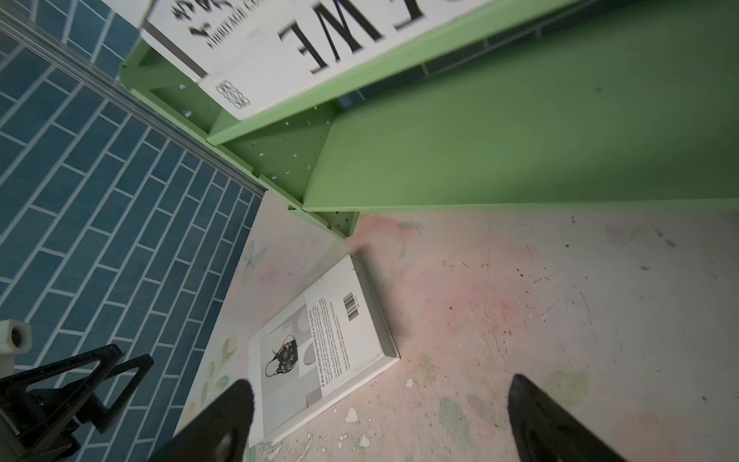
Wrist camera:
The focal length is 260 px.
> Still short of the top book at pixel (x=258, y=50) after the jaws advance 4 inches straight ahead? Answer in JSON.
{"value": true}
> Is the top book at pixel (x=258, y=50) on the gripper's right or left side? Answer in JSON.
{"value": "left"}
